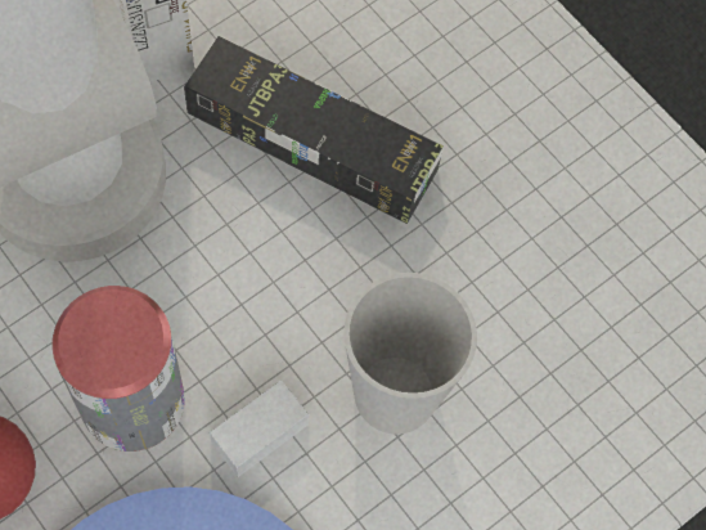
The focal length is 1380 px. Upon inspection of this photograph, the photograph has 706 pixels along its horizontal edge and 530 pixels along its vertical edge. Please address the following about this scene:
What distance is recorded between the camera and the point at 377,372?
2.885 feet

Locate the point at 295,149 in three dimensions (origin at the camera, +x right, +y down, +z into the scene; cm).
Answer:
(-3.8, -7.6, 91.1)

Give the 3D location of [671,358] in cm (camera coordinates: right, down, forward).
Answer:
(20.4, 6.0, 89.7)

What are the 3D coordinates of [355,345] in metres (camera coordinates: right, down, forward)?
(0.001, 0.047, 0.815)

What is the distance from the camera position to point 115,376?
29.43 inches

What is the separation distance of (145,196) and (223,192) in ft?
0.20

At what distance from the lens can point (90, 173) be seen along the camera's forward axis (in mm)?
853

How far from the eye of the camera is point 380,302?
0.81 m

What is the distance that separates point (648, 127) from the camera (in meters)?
0.96

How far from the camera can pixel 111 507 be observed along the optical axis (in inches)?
32.53

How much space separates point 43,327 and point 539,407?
0.32 meters

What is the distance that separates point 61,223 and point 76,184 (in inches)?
1.30

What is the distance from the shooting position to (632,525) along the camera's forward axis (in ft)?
2.80

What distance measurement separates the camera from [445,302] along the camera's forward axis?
796mm

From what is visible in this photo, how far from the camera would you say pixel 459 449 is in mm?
867
